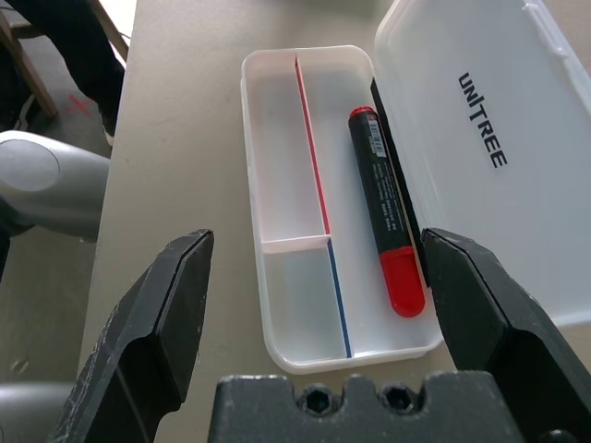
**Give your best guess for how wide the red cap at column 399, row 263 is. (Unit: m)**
Roughly 0.017 m.

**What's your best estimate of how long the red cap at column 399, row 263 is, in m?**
Roughly 0.034 m.

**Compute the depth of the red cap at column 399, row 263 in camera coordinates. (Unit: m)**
Roughly 0.184 m.

